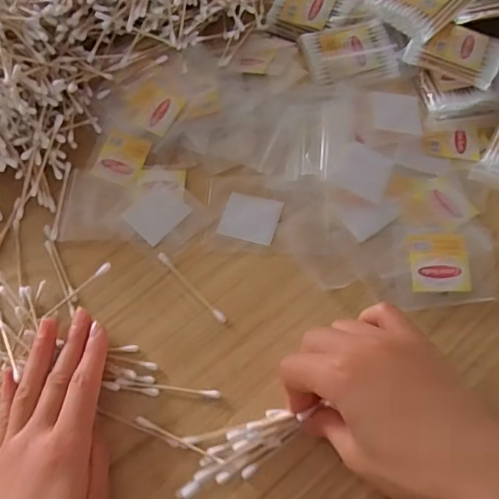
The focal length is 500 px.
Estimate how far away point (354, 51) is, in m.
0.414
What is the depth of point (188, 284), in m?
0.345
